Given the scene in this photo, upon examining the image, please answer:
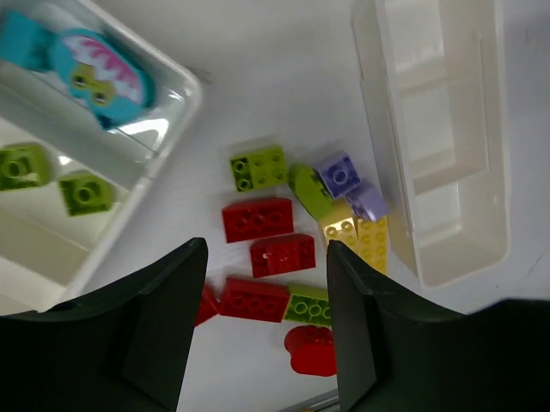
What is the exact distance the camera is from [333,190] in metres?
0.314

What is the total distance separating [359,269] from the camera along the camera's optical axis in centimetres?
10.4

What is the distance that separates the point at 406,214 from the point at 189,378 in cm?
28.6

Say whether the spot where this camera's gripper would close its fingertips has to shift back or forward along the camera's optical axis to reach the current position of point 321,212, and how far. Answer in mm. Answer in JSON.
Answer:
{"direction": "forward", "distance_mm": 155}

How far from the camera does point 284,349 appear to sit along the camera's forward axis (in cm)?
37.9

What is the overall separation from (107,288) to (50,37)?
0.756 feet

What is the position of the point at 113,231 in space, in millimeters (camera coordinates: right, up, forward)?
(-102, -14, 210)

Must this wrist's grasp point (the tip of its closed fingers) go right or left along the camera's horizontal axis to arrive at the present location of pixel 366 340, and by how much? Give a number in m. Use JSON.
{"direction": "right", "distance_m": 0.026}

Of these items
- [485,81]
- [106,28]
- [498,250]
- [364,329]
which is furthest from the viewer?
[498,250]

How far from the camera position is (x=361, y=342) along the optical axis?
0.077 meters

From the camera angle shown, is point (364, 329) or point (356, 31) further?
point (356, 31)

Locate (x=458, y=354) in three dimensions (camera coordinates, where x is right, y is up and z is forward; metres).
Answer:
(0.023, -0.018, 0.041)

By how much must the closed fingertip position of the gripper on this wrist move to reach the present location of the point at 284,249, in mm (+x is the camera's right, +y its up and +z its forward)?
(15, -21, 171)

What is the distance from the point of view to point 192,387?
0.370m

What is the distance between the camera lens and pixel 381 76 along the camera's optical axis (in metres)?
0.261

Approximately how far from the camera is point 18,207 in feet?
0.909

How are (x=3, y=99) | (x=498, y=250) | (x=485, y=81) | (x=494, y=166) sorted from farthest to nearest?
(x=498, y=250) > (x=494, y=166) > (x=485, y=81) > (x=3, y=99)

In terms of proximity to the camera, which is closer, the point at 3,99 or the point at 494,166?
the point at 3,99

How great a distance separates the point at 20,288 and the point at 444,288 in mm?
442

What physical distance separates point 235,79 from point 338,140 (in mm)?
109

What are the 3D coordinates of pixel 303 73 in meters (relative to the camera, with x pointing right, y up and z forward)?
(0.025, 0.119, 0.294)

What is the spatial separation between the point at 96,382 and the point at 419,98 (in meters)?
0.335

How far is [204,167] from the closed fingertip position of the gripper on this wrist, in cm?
17.2

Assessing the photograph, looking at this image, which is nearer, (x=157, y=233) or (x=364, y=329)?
(x=364, y=329)

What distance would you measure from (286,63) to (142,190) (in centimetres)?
16.8

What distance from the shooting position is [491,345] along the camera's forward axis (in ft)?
0.114

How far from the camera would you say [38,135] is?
21.7cm
